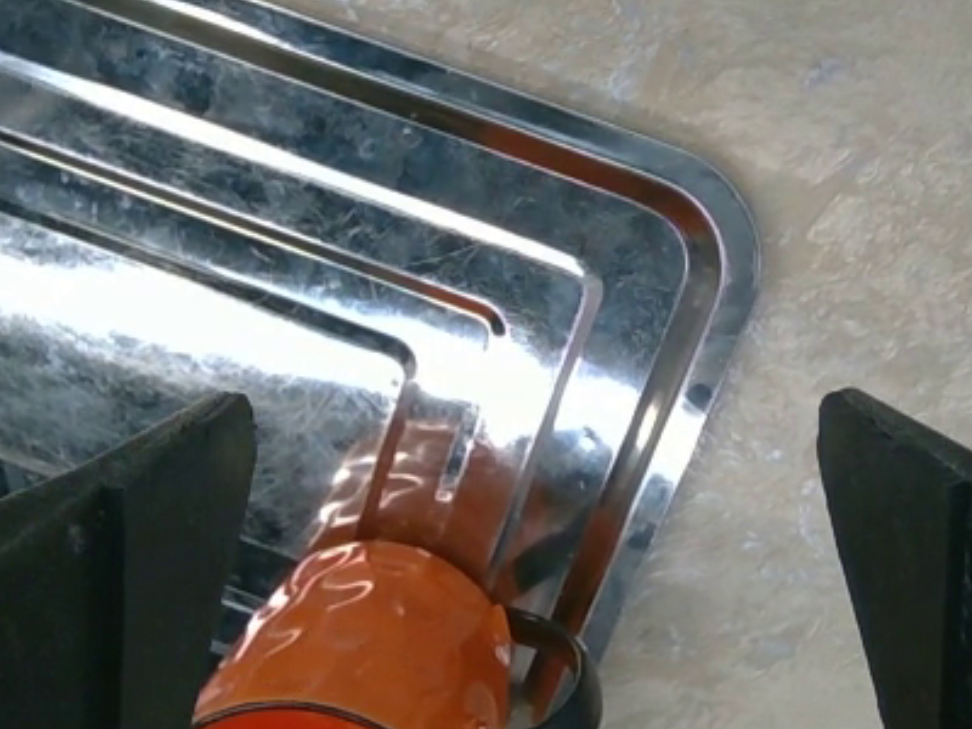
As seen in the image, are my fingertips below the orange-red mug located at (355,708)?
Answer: No
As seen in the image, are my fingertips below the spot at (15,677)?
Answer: No
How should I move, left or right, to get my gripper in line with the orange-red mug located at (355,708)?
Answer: Left
